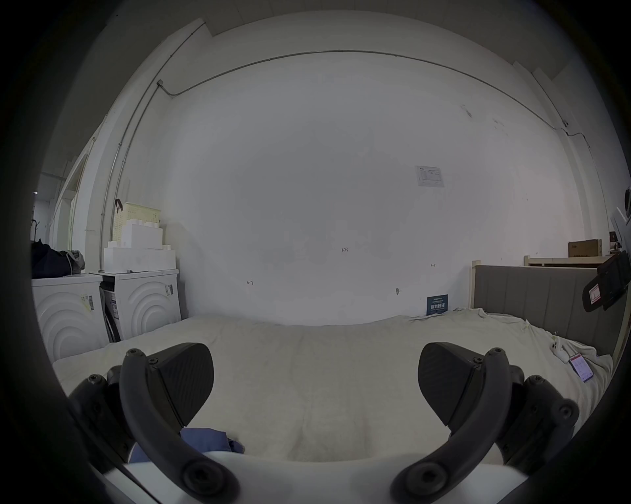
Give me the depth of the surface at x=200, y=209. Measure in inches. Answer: 49.8 inches.
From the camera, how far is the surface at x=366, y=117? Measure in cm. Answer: Estimated at 116.1 centimetres.
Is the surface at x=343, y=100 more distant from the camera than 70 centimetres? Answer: yes
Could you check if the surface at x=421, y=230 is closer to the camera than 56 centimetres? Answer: no
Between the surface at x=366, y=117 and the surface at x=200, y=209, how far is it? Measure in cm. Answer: It's about 147.8 centimetres.
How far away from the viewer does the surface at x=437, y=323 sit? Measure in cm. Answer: I'd estimate 85.0 centimetres.
